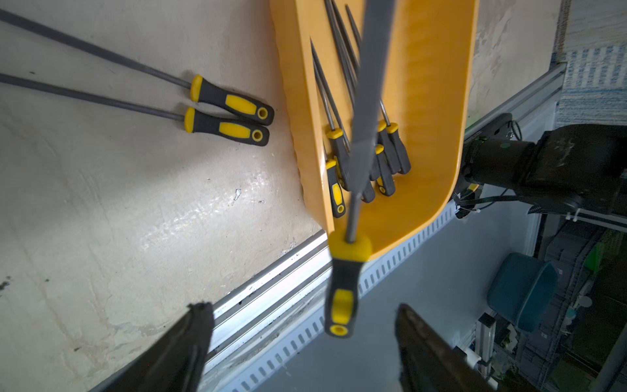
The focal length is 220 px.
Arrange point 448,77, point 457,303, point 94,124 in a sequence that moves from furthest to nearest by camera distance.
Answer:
point 457,303 > point 448,77 > point 94,124

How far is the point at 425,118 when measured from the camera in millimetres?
230

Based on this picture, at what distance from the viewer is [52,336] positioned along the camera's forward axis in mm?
156

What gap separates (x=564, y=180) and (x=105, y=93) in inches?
16.37

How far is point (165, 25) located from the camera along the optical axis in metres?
0.139

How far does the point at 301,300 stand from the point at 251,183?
14.7 centimetres

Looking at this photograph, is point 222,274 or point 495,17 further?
point 495,17

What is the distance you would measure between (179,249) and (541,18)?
22.88 inches

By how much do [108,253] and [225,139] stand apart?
0.372ft

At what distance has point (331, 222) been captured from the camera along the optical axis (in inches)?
6.31

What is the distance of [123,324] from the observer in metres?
0.176

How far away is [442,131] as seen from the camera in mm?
218

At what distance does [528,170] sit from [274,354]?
365mm

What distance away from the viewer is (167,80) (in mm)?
144

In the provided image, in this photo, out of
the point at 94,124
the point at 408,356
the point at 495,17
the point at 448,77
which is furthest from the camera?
the point at 495,17

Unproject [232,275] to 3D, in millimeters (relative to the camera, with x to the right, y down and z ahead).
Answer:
(-69, 75, 208)

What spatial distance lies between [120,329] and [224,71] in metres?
0.207

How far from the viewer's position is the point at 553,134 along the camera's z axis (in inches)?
10.22

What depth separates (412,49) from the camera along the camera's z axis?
0.719 ft

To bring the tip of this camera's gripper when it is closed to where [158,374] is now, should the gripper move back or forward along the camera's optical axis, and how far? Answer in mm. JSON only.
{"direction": "back", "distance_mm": 30}

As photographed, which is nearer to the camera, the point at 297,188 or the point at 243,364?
the point at 297,188

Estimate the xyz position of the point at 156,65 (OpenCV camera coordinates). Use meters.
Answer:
(-0.097, -0.076, 0.142)

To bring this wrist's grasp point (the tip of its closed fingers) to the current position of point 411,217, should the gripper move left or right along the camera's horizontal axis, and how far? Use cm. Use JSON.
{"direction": "right", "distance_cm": 10.4}

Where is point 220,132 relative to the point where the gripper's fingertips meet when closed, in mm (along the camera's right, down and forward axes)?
(-62, -90, 64)

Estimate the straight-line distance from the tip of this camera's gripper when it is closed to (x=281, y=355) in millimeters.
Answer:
214

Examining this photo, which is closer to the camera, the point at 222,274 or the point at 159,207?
the point at 159,207

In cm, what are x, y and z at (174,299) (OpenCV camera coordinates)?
(-11.3, 8.7, 18.9)
